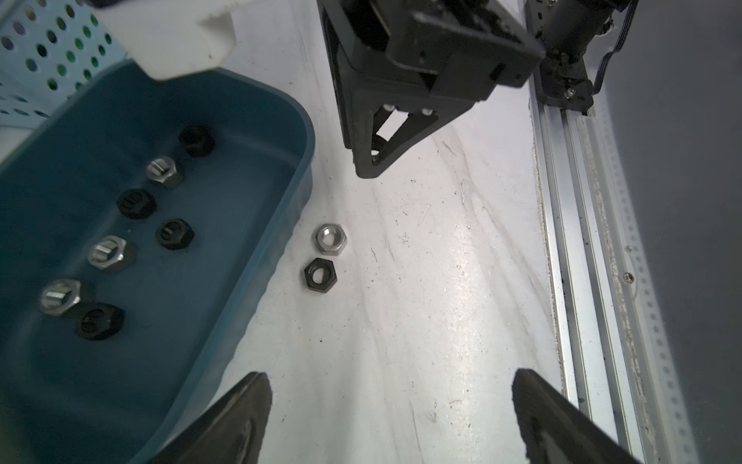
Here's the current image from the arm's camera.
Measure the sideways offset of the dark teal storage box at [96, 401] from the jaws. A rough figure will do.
left: 18 cm
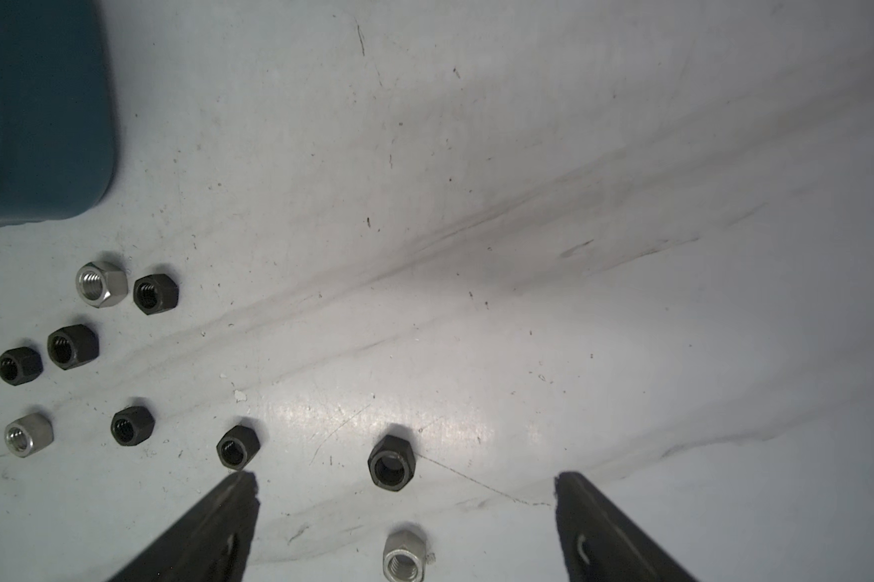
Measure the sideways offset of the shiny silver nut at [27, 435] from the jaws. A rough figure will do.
left: 26 cm
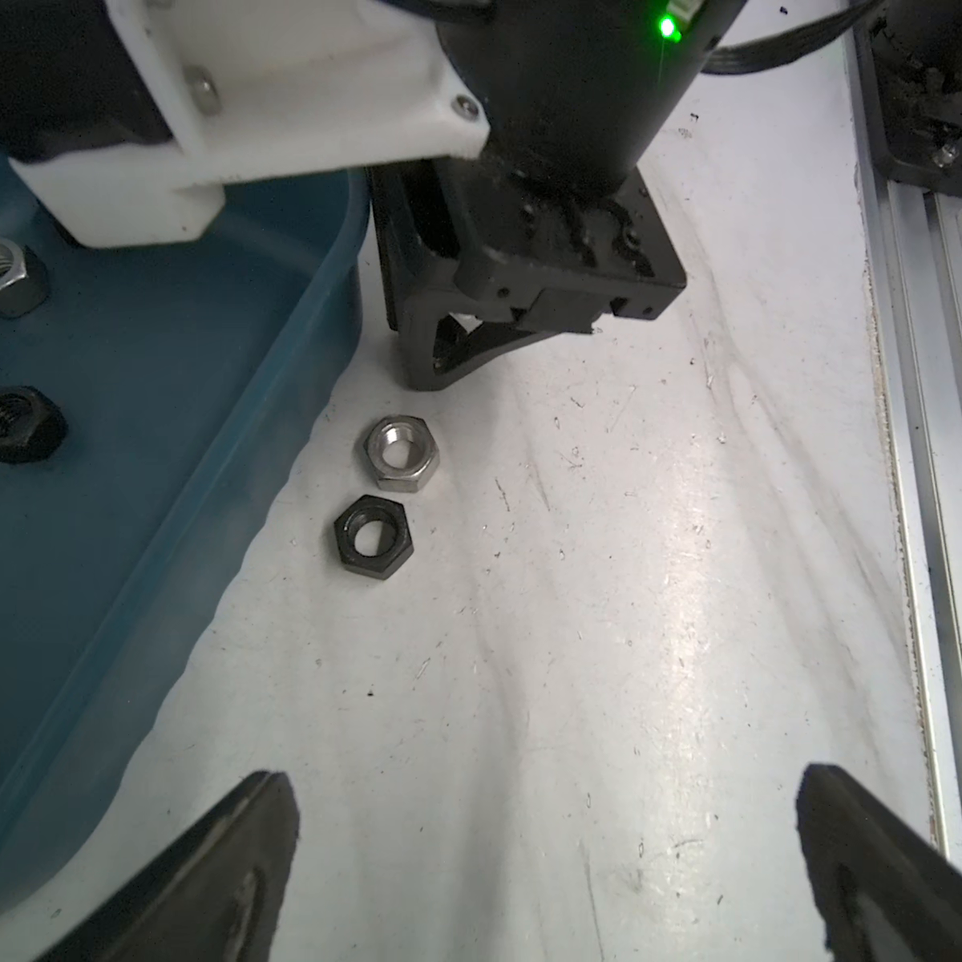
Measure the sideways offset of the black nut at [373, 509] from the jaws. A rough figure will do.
left: 5 cm
